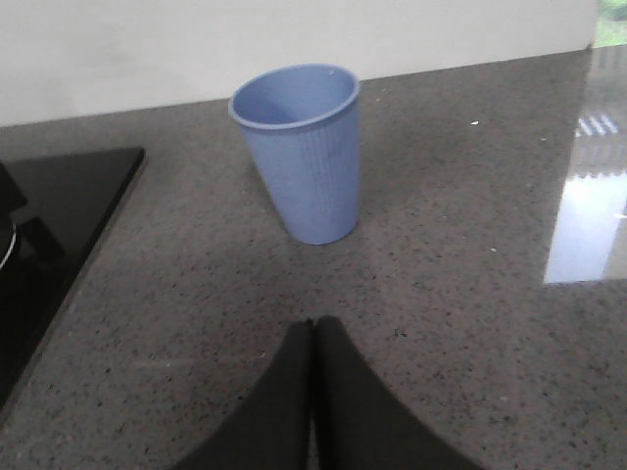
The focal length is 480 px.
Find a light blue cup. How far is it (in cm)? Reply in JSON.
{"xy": [295, 112], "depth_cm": 34.6}
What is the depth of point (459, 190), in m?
0.377
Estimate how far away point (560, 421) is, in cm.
23.6
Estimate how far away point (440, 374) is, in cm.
26.3
